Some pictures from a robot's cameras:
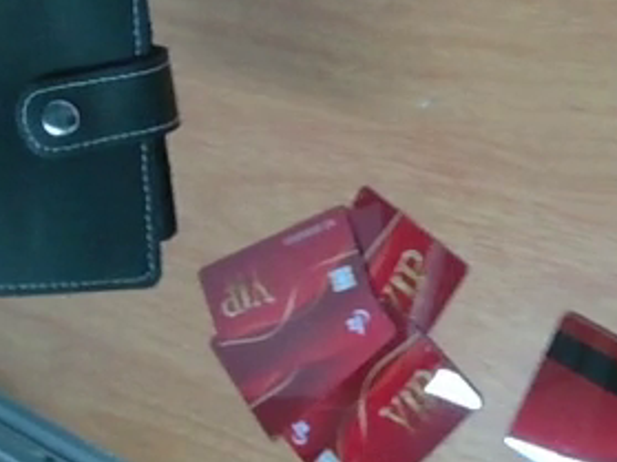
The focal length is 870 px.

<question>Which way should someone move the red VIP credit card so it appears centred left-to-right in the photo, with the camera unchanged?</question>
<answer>left</answer>
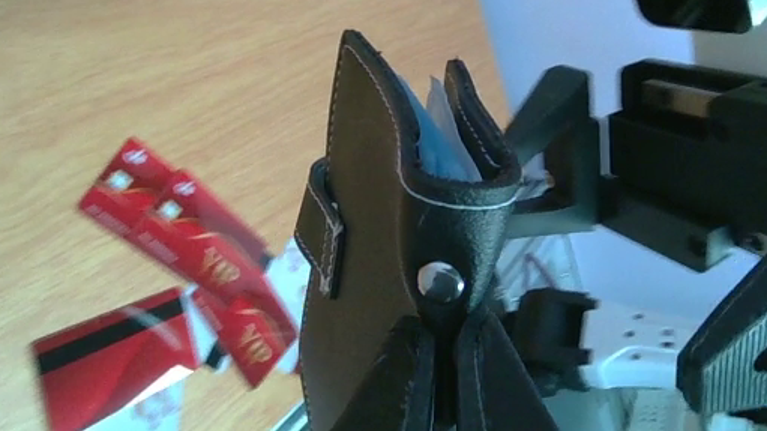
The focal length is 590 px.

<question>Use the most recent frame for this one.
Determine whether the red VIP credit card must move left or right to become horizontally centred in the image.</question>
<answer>right</answer>
